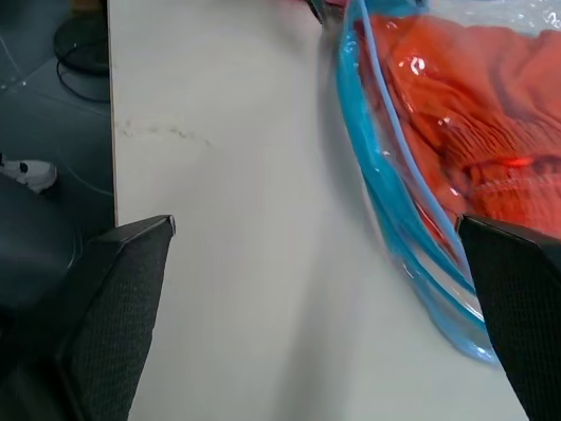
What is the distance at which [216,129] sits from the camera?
0.246 metres

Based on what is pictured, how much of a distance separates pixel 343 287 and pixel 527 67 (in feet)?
0.594

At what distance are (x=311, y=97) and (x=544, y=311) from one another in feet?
0.711

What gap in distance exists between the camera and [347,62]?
0.805 ft

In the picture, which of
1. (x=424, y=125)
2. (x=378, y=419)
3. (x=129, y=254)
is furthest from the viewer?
(x=424, y=125)

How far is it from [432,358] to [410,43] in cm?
17.8

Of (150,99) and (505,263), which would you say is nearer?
(505,263)

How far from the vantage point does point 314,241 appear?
209 millimetres

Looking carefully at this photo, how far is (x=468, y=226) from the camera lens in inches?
3.78

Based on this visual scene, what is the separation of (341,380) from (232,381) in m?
0.044

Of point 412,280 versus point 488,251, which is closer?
point 488,251

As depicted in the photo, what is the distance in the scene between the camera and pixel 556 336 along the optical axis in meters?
0.068

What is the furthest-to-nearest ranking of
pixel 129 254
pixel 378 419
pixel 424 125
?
pixel 424 125, pixel 378 419, pixel 129 254

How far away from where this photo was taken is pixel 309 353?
177 millimetres

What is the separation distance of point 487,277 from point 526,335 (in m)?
0.016

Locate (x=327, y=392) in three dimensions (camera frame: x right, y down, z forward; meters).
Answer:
(0.019, 0.073, 0.169)

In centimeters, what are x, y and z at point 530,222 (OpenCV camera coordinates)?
(11.8, 0.6, 19.4)

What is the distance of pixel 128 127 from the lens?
0.789ft

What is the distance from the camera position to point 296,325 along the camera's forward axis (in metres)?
0.184

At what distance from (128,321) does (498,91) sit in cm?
24.0

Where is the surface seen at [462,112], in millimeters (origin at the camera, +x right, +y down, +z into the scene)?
(100, -54, 226)

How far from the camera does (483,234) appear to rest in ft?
0.291

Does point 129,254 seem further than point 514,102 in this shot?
No
